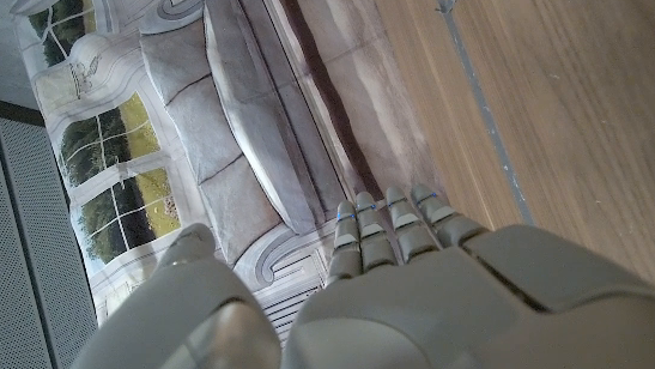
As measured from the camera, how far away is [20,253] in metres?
1.083

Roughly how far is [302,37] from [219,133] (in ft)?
0.881

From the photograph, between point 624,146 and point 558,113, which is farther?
point 558,113

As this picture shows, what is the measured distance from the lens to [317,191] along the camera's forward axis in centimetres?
54.0

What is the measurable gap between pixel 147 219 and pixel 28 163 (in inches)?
43.54

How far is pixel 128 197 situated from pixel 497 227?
0.739m

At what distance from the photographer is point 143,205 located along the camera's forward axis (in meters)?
0.622

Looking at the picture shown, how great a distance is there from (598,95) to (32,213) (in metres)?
1.753

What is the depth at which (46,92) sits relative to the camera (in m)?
0.726

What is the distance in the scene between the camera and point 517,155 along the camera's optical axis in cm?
24.9

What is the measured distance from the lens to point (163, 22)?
2.272ft

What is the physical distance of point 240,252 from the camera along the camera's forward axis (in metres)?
0.591

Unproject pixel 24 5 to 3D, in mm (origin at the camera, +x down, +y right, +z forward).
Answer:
(-461, -853, 797)

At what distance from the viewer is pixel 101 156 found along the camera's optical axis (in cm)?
65.3

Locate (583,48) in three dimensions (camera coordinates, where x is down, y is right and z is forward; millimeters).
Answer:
(-71, 147, 155)

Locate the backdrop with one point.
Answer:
(242, 122)

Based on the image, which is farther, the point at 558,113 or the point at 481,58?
the point at 481,58

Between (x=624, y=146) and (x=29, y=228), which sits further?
(x=29, y=228)
